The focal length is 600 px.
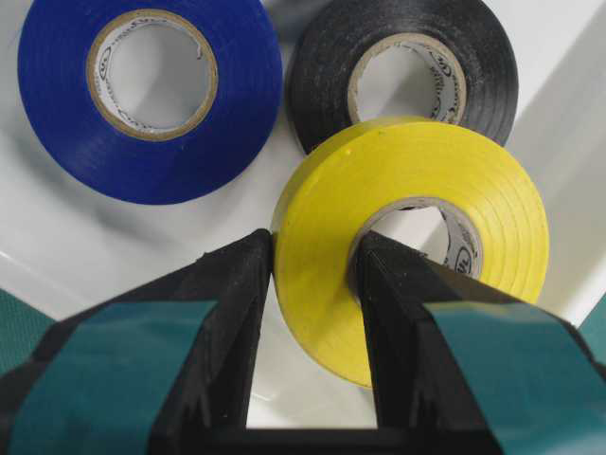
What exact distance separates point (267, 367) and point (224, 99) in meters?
0.090

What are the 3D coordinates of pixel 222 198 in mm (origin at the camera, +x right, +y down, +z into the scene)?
(-23, -8, 202)

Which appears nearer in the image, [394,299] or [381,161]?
[394,299]

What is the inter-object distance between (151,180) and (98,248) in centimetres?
3.6

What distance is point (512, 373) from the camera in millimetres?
73

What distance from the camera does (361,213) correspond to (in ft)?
0.458

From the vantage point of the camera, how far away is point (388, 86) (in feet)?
0.652

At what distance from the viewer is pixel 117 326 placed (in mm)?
84

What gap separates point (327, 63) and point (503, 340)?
0.385 ft

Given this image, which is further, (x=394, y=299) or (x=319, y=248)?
(x=319, y=248)

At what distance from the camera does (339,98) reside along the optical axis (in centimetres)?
17.9

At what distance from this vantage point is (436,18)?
7.01 inches

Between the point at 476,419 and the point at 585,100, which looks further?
the point at 585,100

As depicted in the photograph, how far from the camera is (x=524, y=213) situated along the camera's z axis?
14.3 cm

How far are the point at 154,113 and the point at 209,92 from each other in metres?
0.027

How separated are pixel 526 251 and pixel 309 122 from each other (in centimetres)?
7.3

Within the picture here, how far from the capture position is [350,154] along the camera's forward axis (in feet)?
0.446

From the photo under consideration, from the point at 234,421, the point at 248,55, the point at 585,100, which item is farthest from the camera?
the point at 585,100

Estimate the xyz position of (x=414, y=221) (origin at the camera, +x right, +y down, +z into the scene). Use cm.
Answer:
(4.2, -0.1, 21.1)

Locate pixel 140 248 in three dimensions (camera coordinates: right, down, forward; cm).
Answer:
(-5.1, 0.8, 20.2)

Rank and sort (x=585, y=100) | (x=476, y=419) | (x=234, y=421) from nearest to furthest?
(x=476, y=419) → (x=234, y=421) → (x=585, y=100)

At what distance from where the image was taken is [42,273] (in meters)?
0.198

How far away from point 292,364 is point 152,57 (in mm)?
111
